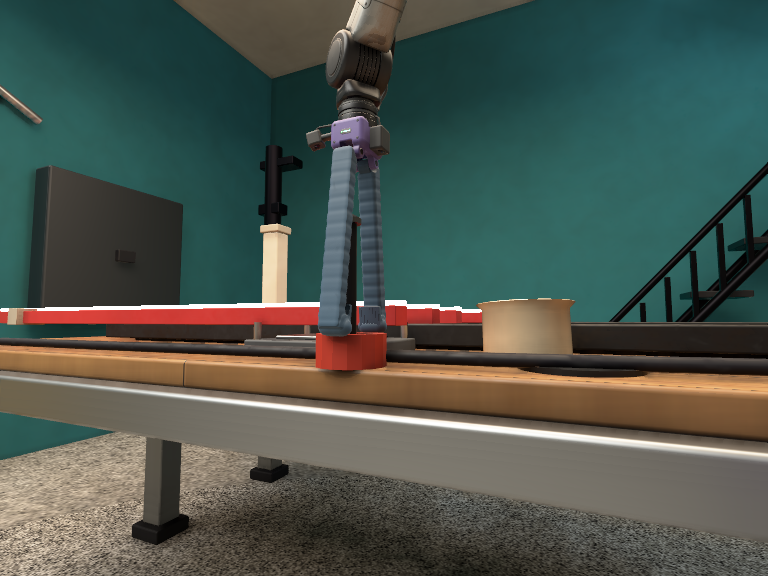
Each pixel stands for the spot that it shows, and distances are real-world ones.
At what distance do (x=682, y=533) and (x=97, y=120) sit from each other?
4.870m

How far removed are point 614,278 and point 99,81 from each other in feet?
15.968

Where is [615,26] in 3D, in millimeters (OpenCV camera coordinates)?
(2201, -2486, 3958)

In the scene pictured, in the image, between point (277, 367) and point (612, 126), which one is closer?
point (277, 367)

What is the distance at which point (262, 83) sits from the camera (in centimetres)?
550.8

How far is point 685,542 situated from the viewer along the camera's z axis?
1819mm

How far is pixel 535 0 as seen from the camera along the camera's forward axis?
168.71 inches

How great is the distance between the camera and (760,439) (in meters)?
0.408

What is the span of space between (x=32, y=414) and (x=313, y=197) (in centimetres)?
463.4

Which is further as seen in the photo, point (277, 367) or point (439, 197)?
point (439, 197)

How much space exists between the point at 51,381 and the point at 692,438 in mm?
1064

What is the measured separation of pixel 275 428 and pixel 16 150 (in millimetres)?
3696

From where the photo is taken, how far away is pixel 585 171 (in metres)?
3.979

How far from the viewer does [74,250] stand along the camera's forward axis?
10.350 feet

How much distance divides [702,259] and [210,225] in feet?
15.732

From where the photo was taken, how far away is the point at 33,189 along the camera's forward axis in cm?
311.3

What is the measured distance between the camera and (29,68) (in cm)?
311.5

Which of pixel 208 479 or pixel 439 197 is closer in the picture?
pixel 208 479

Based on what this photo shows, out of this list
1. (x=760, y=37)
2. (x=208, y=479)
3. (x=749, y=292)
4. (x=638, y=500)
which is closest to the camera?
(x=638, y=500)

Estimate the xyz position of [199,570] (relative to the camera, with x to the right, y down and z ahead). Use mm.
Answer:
(-717, 1097, 1617)

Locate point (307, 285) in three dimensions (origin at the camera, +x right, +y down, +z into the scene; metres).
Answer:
(-0.957, -0.031, 5.206)

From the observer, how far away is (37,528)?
1943 mm

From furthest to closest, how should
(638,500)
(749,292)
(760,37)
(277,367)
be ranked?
1. (760,37)
2. (749,292)
3. (277,367)
4. (638,500)
